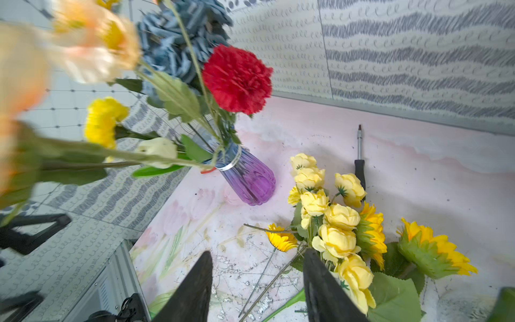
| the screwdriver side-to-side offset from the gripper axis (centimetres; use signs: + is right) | +22.2 |
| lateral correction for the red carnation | left |
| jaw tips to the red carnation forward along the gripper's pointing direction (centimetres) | 12.8 |
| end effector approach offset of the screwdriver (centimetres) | 28.4 |
